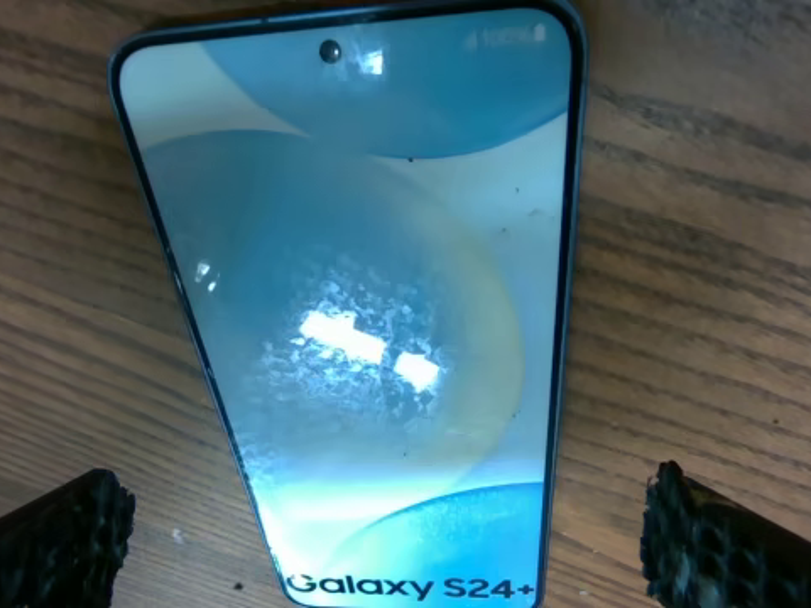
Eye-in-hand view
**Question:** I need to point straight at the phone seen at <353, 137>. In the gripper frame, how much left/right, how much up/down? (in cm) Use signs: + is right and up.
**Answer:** (-0.5, 5.7)

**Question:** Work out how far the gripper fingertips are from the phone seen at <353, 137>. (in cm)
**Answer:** 6.2

